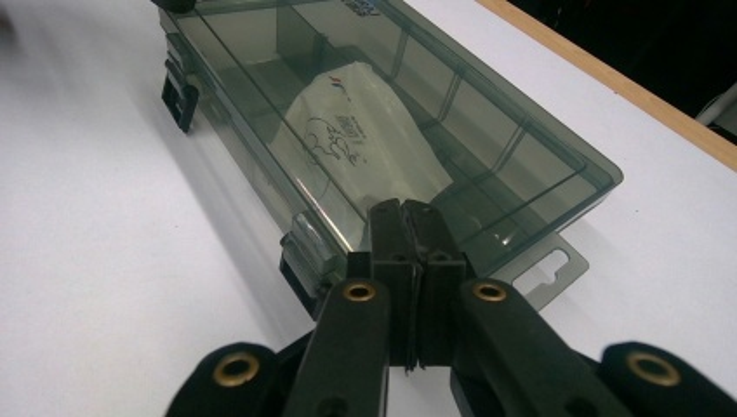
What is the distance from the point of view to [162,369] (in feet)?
0.411

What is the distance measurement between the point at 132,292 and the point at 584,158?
19.8 cm

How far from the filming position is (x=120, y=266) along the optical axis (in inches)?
5.65

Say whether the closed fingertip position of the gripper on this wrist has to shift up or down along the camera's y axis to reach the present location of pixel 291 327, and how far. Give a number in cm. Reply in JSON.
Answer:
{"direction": "down", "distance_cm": 3.8}

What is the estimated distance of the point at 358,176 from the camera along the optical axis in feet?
0.481

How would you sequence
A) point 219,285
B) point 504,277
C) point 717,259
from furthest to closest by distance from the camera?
point 717,259 > point 219,285 > point 504,277

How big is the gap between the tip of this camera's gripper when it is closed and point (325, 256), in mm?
23

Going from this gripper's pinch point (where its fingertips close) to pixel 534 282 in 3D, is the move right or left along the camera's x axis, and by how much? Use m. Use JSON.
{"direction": "right", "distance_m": 0.070}

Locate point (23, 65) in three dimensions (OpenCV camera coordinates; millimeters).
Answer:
(-182, -76, 199)

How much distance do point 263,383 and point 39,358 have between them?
4.54 inches

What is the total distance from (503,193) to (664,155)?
156mm

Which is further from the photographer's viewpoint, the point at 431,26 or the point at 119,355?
the point at 431,26

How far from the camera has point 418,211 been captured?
0.099 m

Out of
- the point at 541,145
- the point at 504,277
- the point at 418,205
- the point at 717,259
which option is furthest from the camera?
the point at 717,259

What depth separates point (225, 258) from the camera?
6.10 inches

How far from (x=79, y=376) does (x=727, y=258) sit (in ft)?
1.039

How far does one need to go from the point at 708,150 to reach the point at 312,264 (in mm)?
388

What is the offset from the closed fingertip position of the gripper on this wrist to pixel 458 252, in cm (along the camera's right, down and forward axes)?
(1.0, 0.3, -3.1)

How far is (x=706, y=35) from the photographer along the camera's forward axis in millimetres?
1349

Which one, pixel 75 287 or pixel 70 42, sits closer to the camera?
pixel 75 287

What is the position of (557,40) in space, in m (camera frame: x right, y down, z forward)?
(0.209, -0.186, 0.415)

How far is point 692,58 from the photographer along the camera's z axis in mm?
1404

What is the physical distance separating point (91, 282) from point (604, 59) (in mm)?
1755

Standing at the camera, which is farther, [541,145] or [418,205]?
[541,145]

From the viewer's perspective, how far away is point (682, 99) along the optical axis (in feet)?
4.937

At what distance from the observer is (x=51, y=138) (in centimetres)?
17.4

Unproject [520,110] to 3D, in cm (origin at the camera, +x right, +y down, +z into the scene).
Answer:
(7.8, -5.0, 19.3)
